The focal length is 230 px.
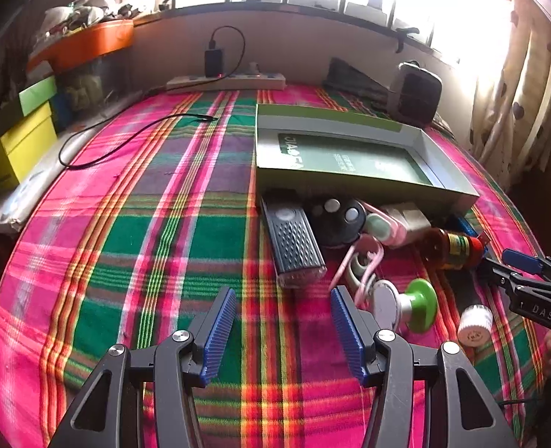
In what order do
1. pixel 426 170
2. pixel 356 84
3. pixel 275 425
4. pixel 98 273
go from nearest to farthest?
pixel 275 425 → pixel 98 273 → pixel 426 170 → pixel 356 84

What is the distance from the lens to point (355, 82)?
46.8cm

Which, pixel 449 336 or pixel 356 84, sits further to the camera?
pixel 356 84

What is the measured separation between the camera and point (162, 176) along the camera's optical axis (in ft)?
0.64

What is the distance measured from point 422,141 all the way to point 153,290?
36.2 centimetres

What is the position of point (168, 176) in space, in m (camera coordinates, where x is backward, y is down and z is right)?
(-0.197, -0.045, -0.102)

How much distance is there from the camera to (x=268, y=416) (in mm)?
82

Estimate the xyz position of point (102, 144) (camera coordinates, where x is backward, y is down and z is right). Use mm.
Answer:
(-242, -116, -247)

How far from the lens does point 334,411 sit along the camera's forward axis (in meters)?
0.08

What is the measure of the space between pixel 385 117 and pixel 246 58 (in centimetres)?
35.3

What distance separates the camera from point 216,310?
9.2 cm

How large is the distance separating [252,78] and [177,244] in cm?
40.4

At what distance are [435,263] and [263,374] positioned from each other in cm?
14.2

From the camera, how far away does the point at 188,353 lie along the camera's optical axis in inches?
2.66

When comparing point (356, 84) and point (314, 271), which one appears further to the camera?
point (356, 84)

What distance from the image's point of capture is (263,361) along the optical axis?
10.2cm

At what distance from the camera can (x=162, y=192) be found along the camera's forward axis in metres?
0.18

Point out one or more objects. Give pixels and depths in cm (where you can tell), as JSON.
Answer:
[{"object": "red-capped bottle", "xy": [451, 247], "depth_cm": 12.9}, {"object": "white cap", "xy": [475, 325]}, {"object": "shallow green box", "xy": [357, 162], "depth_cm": 23.6}, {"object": "black torch", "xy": [296, 244], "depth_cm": 12.8}, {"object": "power strip", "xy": [227, 81], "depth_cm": 39.9}, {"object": "round black remote", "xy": [337, 218], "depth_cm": 15.0}]
